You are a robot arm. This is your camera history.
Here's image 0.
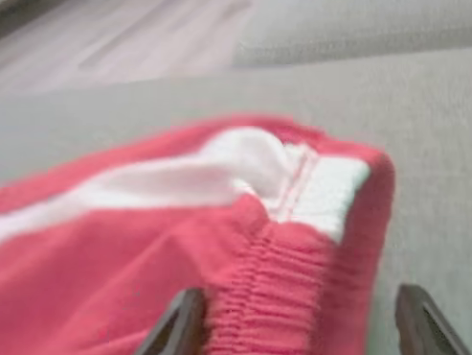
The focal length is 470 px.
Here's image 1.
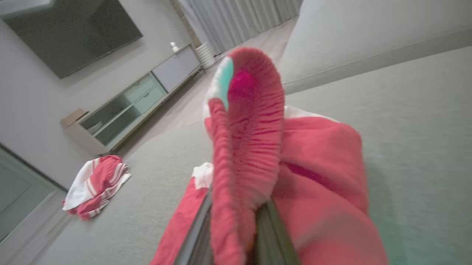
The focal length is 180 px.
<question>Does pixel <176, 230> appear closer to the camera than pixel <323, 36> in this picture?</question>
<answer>Yes</answer>
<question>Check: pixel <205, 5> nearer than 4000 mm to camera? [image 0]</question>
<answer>Yes</answer>
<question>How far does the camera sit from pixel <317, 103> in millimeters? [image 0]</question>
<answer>250 mm</answer>
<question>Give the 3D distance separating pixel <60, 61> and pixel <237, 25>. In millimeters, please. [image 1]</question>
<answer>2753 mm</answer>
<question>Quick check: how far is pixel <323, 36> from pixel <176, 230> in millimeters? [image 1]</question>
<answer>579 mm</answer>
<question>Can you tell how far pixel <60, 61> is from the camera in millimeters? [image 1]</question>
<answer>1647 mm</answer>
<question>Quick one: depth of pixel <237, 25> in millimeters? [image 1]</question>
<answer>3285 mm</answer>
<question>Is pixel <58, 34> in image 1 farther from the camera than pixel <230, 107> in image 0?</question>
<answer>Yes</answer>
